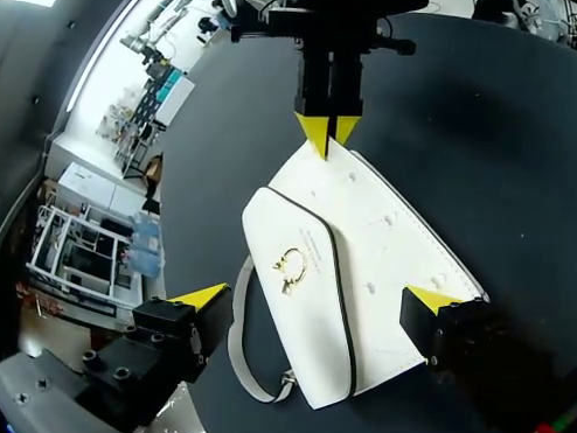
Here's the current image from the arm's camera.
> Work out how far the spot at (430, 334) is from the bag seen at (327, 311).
The distance is about 8.4 cm.
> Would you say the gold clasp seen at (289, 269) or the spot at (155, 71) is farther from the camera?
The spot at (155, 71) is more distant.
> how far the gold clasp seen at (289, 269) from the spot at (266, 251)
Somewhere around 3.3 cm.
